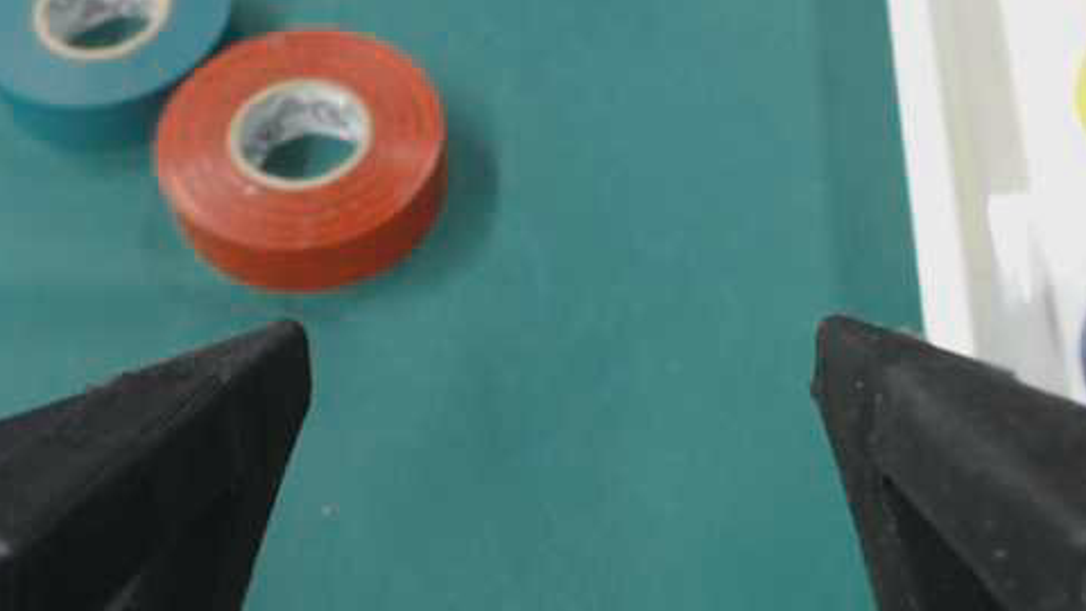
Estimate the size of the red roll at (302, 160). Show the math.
True size ≈ 7.2 cm
Edge pixels: (157, 160), (444, 160)
Size in the image = 444 - 157 = 287 px
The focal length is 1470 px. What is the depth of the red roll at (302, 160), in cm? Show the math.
Distance = focal length × true size / size in the image = 1470 × 7.2 / 287 = 36.9 cm
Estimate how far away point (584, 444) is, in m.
0.342
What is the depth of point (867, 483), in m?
0.136
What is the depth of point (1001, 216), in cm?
37.5
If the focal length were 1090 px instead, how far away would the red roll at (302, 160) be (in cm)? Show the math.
Distance = focal length × true size / size in the image = 1090 × 7.2 / 287 = 27.3 cm
